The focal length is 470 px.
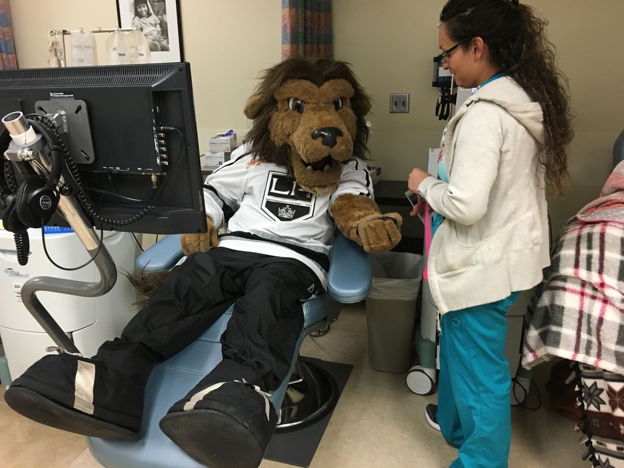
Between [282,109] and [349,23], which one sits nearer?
[282,109]

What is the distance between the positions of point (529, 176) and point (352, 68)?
143cm

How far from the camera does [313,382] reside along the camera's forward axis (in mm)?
1811

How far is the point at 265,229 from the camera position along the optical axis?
153 cm

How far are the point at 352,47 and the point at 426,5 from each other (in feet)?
1.26

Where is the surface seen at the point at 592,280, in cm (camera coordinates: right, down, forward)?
(72, 12, 120)

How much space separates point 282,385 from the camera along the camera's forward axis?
1167 mm

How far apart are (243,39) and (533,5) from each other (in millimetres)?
1400

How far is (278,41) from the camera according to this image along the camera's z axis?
7.93 feet

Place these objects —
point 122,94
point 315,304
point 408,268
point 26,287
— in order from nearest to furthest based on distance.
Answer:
1. point 122,94
2. point 26,287
3. point 315,304
4. point 408,268

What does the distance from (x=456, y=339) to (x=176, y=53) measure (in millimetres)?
2171

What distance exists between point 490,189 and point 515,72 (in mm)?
293

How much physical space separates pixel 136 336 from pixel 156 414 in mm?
220

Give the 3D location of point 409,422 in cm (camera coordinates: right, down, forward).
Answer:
(35, 67, 165)

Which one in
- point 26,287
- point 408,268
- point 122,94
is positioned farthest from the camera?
point 408,268

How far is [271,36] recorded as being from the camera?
7.95 ft

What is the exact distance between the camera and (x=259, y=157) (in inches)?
62.2

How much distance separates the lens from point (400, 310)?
5.84 feet

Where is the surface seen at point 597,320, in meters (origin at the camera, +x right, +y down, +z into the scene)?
(0.73, 0.22, 1.18)

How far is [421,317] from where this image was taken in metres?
1.78

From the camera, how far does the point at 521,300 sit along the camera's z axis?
5.21 ft

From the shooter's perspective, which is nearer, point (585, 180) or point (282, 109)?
point (282, 109)

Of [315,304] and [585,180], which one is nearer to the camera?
[315,304]
